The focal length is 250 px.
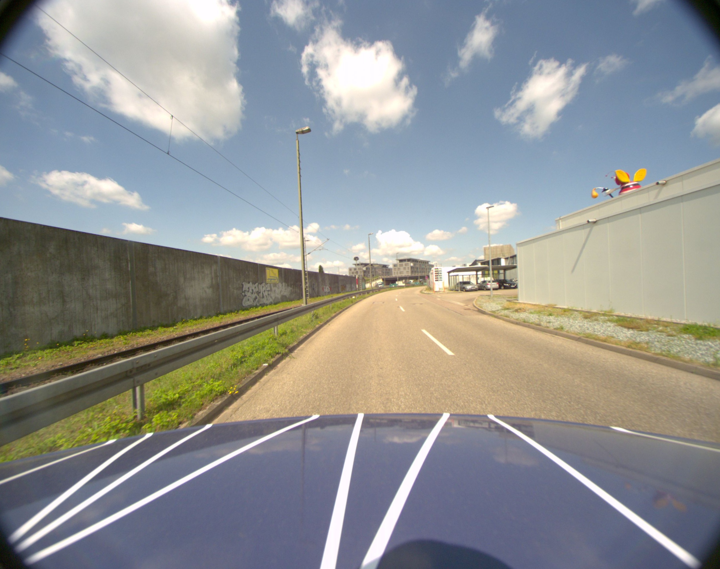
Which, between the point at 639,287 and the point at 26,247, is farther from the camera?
the point at 26,247

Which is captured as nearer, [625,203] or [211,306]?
[625,203]

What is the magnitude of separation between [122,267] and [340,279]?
141 feet

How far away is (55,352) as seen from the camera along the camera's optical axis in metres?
8.33

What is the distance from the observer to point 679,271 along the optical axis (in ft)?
20.9

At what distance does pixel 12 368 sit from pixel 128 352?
2.32m

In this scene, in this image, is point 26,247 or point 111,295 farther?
point 111,295

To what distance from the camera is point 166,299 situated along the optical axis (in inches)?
507

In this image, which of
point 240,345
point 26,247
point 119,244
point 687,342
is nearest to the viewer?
point 240,345

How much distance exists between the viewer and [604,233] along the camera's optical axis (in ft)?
27.7

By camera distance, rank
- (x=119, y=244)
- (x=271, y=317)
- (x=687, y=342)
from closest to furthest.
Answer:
(x=687, y=342)
(x=119, y=244)
(x=271, y=317)

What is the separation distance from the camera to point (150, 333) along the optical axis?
11.5m

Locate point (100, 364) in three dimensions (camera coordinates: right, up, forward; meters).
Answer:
(-6.59, -1.96, 6.39)

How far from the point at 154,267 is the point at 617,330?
18.0 metres

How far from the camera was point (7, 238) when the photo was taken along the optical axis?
7.44 metres

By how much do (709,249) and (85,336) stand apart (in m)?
18.6

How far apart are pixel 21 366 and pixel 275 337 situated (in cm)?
716

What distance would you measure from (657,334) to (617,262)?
2.81m

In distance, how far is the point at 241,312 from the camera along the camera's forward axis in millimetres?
18318

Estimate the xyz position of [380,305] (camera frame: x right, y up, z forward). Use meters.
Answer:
(1.48, -1.39, 19.57)

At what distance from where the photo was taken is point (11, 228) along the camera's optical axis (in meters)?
7.55

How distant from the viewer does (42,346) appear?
810 centimetres

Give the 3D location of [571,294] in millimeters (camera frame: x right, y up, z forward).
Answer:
(8323, -268, 10001)
